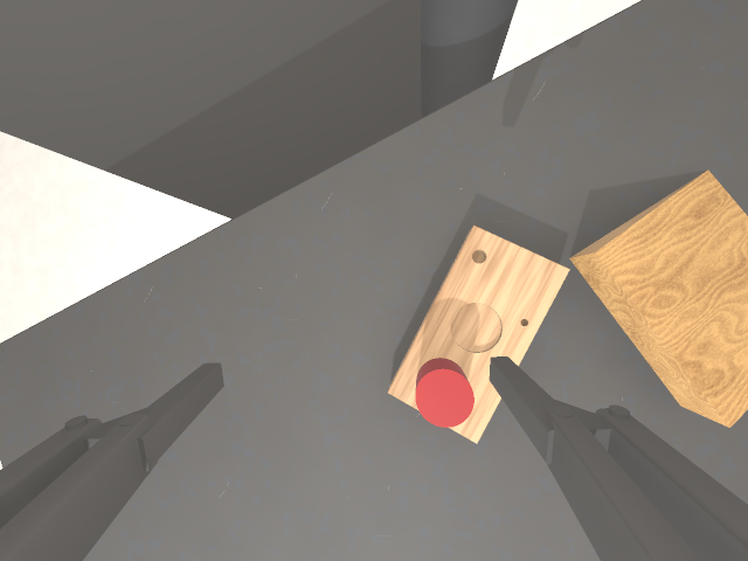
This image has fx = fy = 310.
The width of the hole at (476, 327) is 3.3 cm.
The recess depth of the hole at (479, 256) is 0.8 cm.
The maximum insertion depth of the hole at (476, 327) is 0.4 cm.
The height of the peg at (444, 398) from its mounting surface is 3.0 cm.
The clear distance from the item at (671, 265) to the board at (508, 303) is 1.1 cm.
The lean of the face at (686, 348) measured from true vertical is 72 deg.
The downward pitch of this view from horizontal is 81 deg.
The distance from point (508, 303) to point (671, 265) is 9.6 cm.
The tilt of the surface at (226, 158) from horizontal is 90 deg.
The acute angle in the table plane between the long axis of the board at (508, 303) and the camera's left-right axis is 63 deg.
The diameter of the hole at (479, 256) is 0.9 cm.
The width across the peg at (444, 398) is 3.3 cm.
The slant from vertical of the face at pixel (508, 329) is 89 deg.
